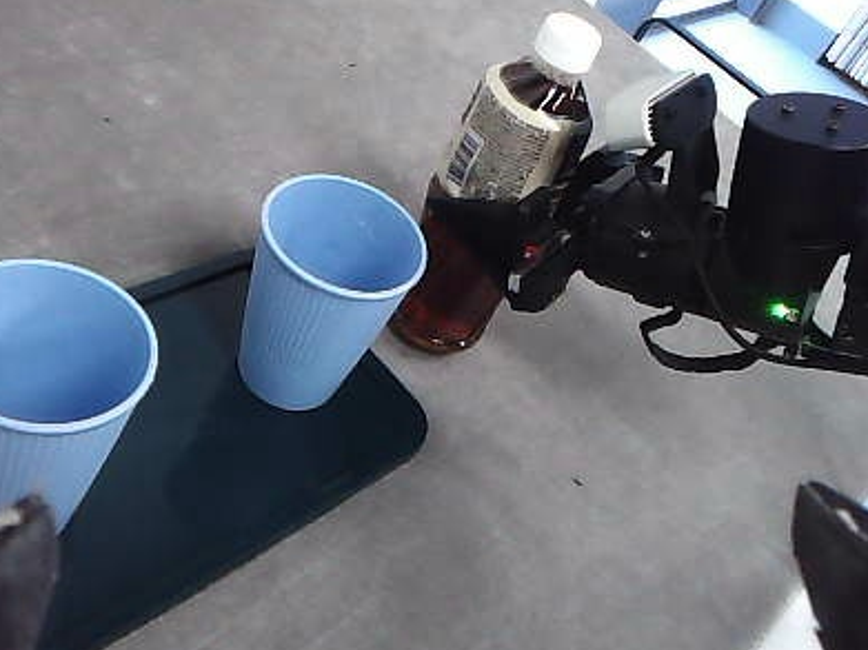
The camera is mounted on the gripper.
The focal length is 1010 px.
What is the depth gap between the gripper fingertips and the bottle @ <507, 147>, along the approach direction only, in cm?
Approx. 41.2 centimeters.
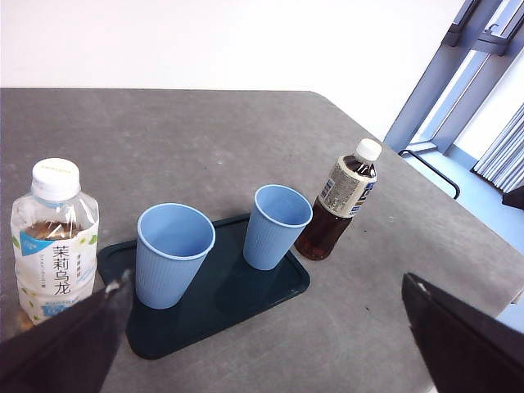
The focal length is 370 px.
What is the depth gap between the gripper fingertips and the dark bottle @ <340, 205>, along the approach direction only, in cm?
Approx. 40.4 centimeters.
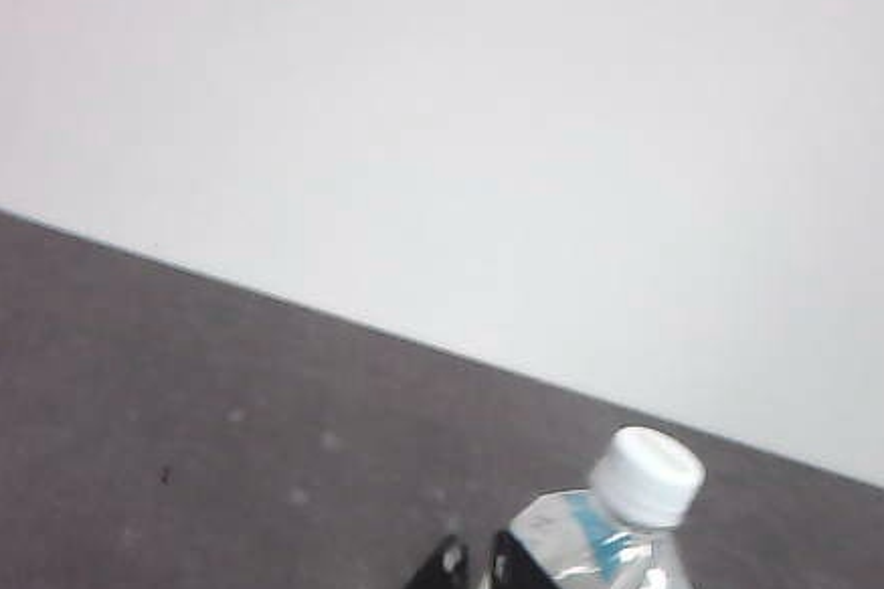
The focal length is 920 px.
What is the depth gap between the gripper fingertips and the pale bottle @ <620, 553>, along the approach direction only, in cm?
Approx. 13.8 centimeters.
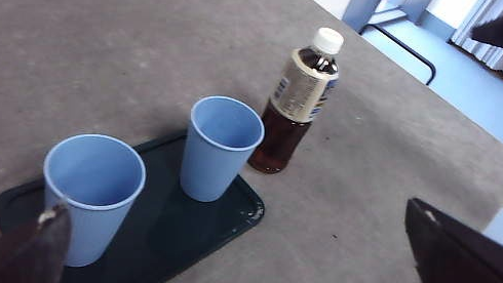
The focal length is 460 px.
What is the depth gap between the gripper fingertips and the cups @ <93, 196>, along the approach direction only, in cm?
Approx. 29.2 centimeters.
